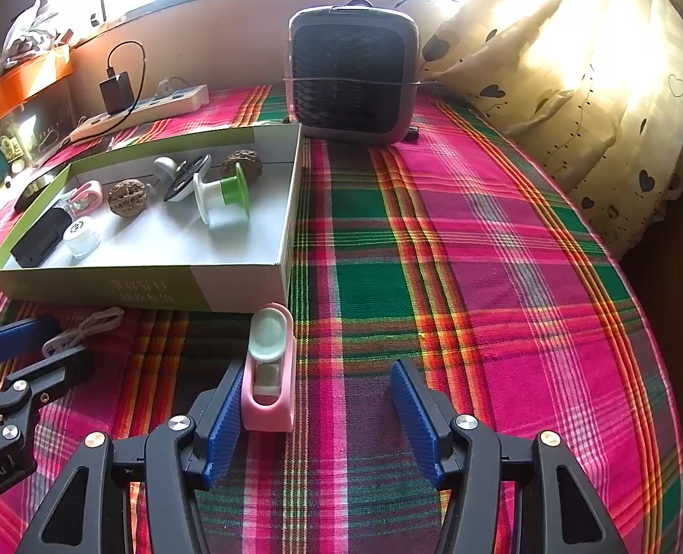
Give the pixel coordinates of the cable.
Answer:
(86,329)

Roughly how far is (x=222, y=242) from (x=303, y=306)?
0.221 feet

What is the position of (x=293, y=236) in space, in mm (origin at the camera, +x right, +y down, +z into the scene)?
(-27, -23, 166)

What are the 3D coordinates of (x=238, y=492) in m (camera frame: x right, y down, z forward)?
(-0.037, 0.082, 0.088)

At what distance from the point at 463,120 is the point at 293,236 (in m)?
0.343

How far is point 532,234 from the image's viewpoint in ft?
0.652

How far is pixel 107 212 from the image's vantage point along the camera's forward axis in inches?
7.49

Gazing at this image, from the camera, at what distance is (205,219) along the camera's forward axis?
0.550 feet

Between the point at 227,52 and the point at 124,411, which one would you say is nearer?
the point at 124,411

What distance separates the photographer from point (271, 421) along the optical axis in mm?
95

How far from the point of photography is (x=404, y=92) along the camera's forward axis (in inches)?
8.47

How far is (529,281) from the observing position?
166 mm

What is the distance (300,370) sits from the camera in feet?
0.407

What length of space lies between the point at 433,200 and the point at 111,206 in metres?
0.238

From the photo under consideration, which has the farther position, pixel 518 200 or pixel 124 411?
pixel 518 200

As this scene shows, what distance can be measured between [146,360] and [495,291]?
7.46 inches

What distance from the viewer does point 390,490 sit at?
0.093 metres

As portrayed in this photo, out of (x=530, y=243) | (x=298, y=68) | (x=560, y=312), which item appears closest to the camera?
(x=560, y=312)
